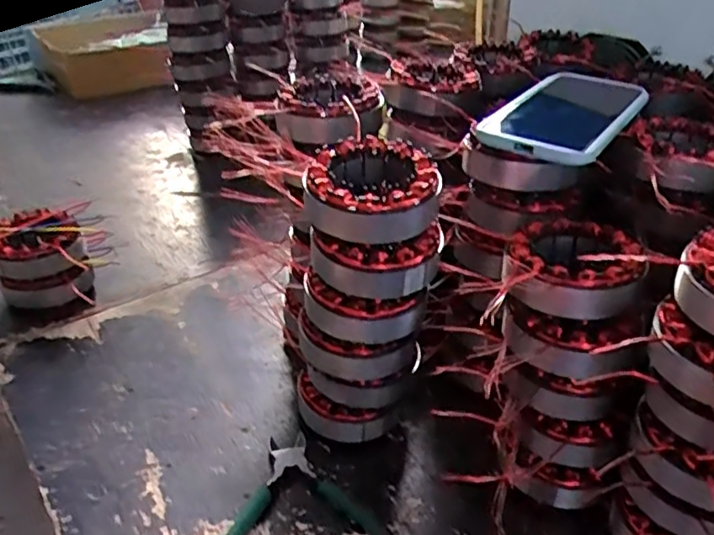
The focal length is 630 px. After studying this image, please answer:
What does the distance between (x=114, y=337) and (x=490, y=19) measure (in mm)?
613

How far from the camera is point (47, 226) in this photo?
657mm

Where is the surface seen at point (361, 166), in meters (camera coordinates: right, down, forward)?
(0.003, -0.070, 0.433)

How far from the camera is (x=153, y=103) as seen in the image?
4.643ft

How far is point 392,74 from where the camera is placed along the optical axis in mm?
561

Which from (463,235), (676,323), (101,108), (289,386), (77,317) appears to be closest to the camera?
(676,323)

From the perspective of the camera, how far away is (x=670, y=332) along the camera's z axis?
33.7 centimetres

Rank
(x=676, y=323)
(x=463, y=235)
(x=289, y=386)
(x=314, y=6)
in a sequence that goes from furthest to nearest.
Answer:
1. (x=314, y=6)
2. (x=289, y=386)
3. (x=463, y=235)
4. (x=676, y=323)

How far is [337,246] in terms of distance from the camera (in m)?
0.401

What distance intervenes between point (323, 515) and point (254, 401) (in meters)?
0.135

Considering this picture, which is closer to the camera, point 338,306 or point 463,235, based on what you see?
point 338,306

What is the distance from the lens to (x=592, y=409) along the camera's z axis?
0.419 m

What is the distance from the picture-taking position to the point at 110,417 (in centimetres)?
52.2

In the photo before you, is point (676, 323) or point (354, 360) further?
point (354, 360)

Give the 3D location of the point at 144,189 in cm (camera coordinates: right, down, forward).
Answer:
(-31.1, -11.4, 91.6)

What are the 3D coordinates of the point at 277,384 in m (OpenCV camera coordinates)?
(-0.072, 0.107, 0.568)

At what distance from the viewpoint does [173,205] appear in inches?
33.94

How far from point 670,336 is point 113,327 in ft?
1.655

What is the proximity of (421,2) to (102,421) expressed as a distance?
1147mm

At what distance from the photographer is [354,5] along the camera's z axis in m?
1.320

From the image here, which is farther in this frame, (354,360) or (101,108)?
(101,108)

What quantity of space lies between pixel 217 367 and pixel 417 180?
295 millimetres

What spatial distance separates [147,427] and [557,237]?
1.164 feet
